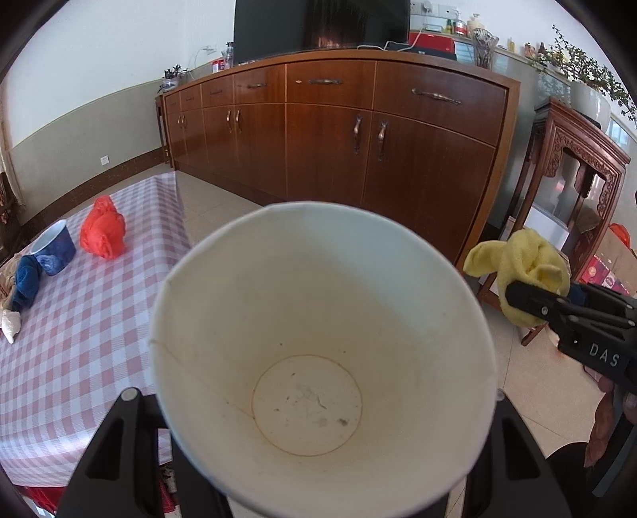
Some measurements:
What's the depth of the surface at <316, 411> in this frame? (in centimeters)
10.5 cm

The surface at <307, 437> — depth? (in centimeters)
9.6 cm

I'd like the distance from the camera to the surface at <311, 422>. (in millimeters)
101 mm

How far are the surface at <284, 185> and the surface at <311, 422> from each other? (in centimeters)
106.1 cm

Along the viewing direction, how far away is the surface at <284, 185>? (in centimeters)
104.9 cm

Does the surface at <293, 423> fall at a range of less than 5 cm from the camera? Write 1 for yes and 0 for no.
0

